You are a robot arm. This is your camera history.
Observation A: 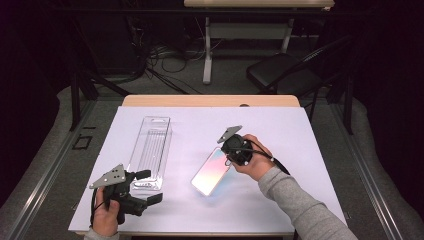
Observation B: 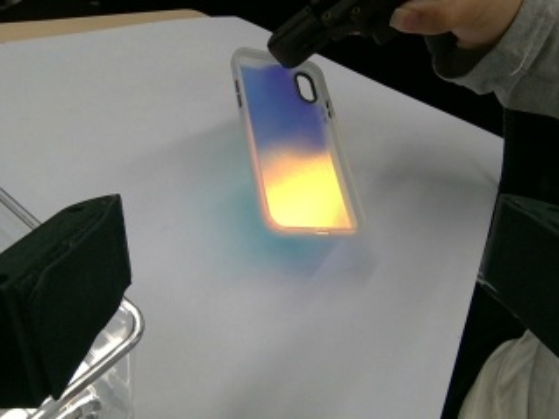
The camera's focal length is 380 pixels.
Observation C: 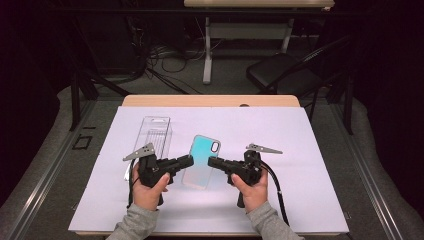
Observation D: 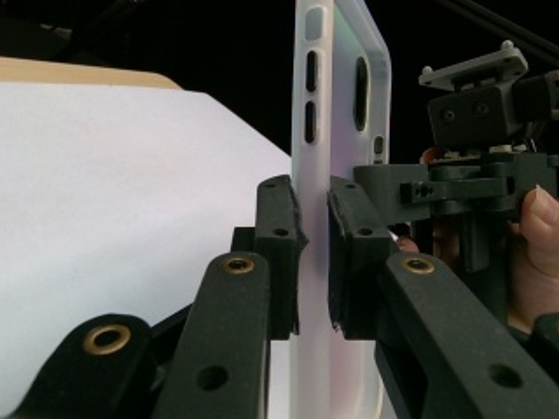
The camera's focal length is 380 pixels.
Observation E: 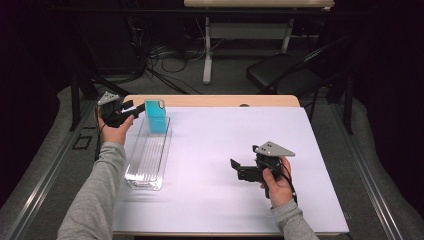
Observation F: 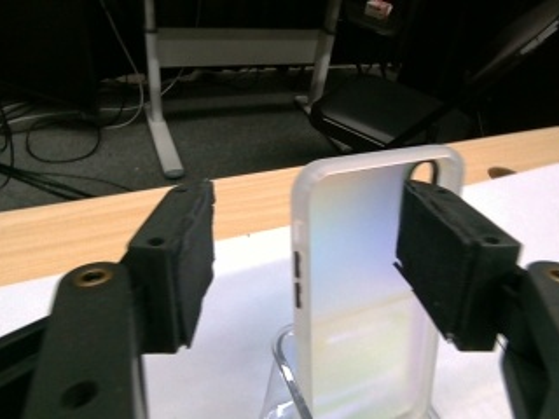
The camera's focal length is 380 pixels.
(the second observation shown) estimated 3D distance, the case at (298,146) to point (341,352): 13.7 cm.
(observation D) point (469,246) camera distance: 17.6 cm.
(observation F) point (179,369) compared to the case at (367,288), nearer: The case at (367,288).
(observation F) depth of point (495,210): 36.4 cm.
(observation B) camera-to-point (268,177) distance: 24.2 cm.
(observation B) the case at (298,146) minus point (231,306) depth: 4.1 cm.
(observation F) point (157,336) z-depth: 7.9 cm.
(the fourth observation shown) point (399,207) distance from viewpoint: 15.4 cm.
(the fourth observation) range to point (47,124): 35.4 cm.
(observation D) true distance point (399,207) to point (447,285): 8.8 cm.
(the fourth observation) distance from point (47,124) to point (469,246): 36.6 cm.
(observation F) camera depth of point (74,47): 131.1 cm.
